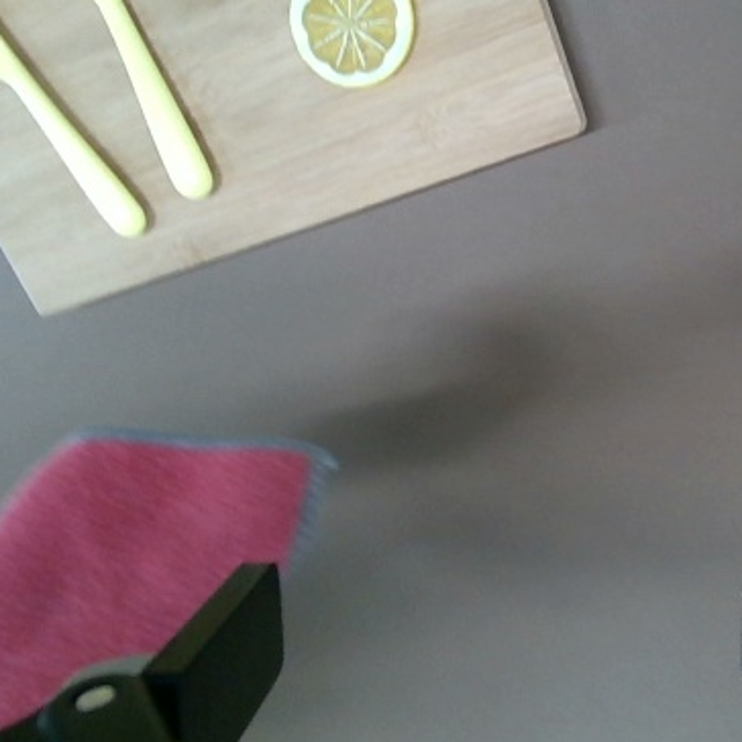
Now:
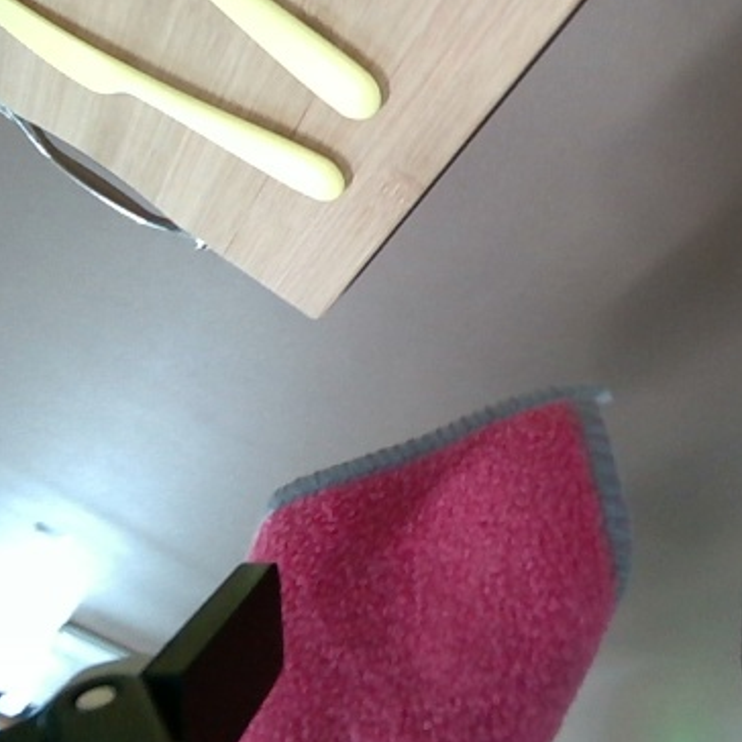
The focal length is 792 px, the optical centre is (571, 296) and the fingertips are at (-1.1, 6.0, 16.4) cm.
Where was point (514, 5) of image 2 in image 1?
[331, 187]
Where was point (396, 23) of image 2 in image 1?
[248, 155]
